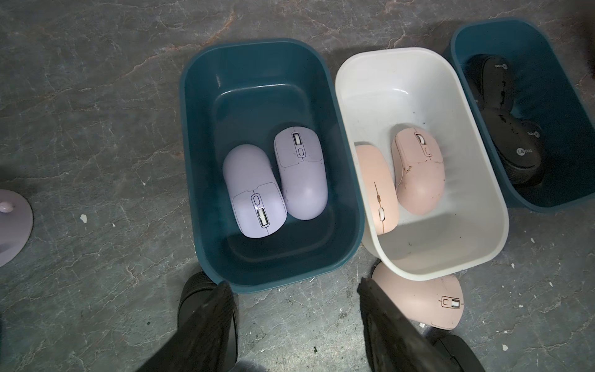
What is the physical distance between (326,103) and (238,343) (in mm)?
267

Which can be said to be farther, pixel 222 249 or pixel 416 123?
pixel 416 123

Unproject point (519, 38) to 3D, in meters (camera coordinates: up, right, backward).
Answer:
(0.191, 0.328, -0.306)

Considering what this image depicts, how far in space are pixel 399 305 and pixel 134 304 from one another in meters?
0.298

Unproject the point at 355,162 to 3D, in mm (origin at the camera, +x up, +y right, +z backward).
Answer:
(15, 62, -219)

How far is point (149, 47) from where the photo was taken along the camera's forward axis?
29.7 cm

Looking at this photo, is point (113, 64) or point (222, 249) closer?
point (222, 249)

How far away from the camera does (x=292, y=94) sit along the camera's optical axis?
297 mm

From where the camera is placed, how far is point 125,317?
228 millimetres

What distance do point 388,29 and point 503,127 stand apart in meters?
0.221

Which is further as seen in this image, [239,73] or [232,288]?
[239,73]

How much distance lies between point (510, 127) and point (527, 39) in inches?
6.09

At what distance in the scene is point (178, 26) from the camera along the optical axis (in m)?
0.308

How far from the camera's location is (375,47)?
1.104 ft

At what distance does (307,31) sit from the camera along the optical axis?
1.081 ft

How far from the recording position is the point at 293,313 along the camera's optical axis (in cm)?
24.6

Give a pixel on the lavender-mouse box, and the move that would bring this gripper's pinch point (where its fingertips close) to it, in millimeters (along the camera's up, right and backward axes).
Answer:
(200, 128), offset (104, -113, -150)

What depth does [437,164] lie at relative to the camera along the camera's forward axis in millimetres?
261
